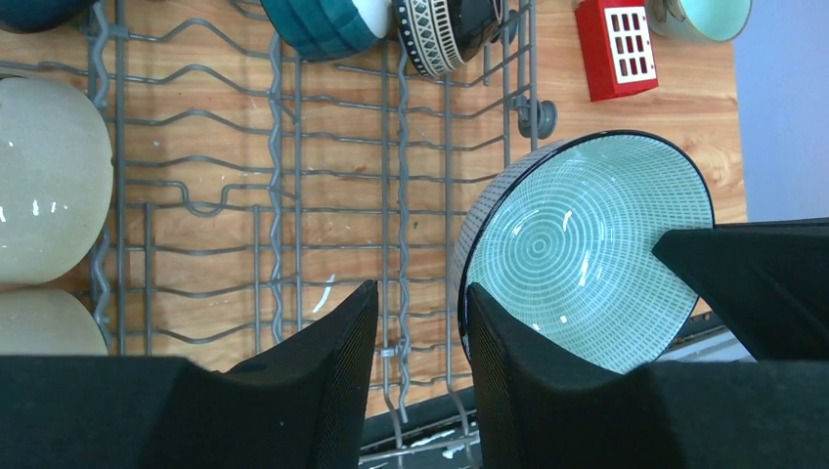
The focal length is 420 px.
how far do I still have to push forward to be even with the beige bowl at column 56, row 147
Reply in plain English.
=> Measured along the approach axis, the fingertips are short of the beige bowl at column 56, row 147 by 3.1 inches.
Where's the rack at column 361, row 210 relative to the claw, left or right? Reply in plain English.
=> Measured against the claw, the rack at column 361, row 210 lies left.
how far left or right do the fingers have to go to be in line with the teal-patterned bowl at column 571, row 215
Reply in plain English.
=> Seen from the wrist camera, the teal-patterned bowl at column 571, row 215 is offset from the fingertips by 2.6 inches right.
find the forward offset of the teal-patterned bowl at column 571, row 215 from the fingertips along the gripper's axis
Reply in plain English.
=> The teal-patterned bowl at column 571, row 215 lies ahead of the gripper tips, along the gripper axis, by 1.9 inches.
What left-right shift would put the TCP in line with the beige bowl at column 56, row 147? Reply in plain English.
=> Measured left/right from the fingertips, the beige bowl at column 56, row 147 sits 7.0 inches left.
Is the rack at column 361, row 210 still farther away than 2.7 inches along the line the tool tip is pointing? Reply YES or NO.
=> YES
